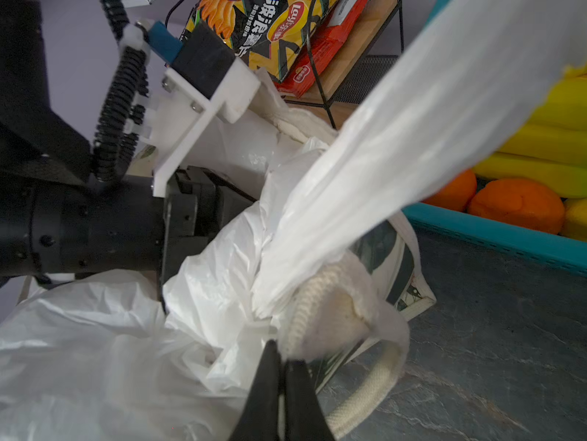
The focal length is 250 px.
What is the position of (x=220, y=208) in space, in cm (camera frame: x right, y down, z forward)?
(-4.2, -0.7, 14.0)

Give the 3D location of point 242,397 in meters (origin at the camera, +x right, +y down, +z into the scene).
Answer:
(-0.024, 0.076, 0.115)

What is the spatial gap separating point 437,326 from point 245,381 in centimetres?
24.7

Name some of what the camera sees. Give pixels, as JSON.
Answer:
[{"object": "plastic bag", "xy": [95, 344]}]

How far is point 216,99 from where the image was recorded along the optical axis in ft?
0.37

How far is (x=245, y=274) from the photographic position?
0.10m

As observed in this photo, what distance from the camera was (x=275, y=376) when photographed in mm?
74

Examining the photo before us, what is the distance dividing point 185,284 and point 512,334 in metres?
0.30

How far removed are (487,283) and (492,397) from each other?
9.9 cm

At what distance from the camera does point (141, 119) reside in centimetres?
11.4

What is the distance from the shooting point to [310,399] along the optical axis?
2.61 inches

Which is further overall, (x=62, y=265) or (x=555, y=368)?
(x=555, y=368)

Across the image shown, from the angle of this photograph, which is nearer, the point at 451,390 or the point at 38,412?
the point at 38,412

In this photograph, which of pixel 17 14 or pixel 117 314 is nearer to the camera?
pixel 17 14

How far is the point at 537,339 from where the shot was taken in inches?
9.69

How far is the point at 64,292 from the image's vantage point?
4.75 inches

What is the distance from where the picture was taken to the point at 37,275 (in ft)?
0.38

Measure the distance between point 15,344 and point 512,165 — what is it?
0.40 m
